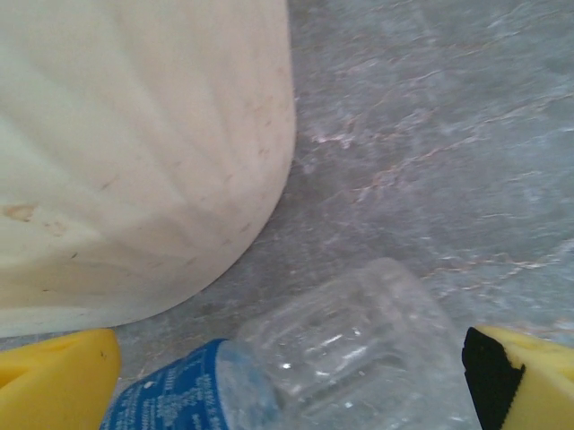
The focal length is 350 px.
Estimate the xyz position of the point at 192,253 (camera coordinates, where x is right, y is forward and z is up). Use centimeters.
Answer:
(-3.4, 13.2, -1.4)

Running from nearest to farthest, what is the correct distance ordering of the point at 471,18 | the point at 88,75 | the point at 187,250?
the point at 88,75, the point at 187,250, the point at 471,18

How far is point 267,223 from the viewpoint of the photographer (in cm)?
18.7

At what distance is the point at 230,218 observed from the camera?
13.8cm

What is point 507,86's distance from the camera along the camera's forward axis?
19.0 centimetres

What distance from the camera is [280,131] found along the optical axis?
0.146 meters

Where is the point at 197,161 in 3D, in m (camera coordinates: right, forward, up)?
(-0.023, 0.095, 0.015)

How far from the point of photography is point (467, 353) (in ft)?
0.295

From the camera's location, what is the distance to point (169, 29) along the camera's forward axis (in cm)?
6.2

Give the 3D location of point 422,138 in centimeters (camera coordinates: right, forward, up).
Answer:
(7.5, 18.9, 4.2)

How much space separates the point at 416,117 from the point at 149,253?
0.514 ft

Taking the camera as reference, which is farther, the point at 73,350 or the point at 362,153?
the point at 362,153

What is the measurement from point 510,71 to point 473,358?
176 millimetres

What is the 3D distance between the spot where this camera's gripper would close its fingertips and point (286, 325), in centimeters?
7.8

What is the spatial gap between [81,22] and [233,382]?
0.341 feet

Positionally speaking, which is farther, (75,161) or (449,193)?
(449,193)

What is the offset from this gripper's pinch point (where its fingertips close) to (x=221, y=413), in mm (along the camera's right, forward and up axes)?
(-19, 10, -24)

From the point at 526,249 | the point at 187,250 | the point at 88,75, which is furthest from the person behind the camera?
the point at 526,249

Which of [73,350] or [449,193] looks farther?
[449,193]

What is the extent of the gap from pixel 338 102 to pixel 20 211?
174mm

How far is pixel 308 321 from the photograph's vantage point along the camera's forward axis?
6.64 inches

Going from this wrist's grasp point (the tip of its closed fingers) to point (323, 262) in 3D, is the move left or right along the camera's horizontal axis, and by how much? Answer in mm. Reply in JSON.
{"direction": "right", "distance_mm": 19}

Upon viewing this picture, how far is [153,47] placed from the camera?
6.1 cm

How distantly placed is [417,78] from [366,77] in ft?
0.094

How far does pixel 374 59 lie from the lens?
209 millimetres

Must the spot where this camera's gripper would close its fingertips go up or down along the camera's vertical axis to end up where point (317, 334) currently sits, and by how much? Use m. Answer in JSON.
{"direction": "down", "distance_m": 0.021}

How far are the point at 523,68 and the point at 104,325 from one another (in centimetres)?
25.4
